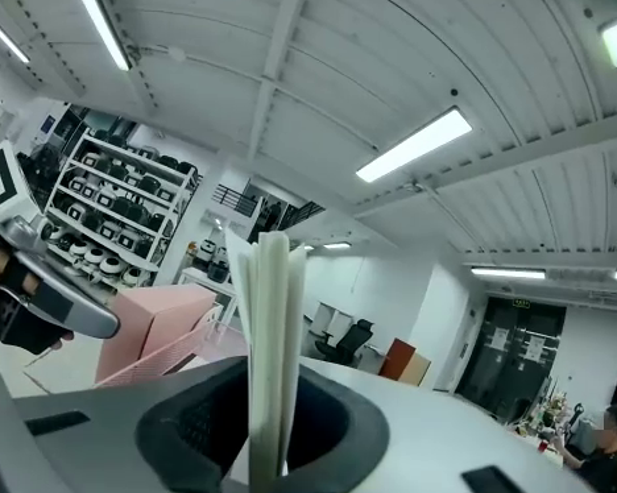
1. Ranking point (398, 154) and point (365, 202) by distance from the camera, which comes out farther?
Point (365, 202).
2. Ranking point (179, 233) and point (435, 343) by distance from the camera, which comes out farther?
Point (435, 343).
3. Ranking point (220, 288) and point (326, 294) by distance from the camera, which comes out farther?
Point (326, 294).
4. Point (108, 276) — depth?
1.92 m.
5. What's the spatial distance between point (365, 202) and point (179, 233)?
3.06 m.
6. Between point (398, 154) and point (435, 343), how far is it?
3.15 m.
7. Using depth, how far is point (220, 288) from point (108, 276)?
1.74 m.
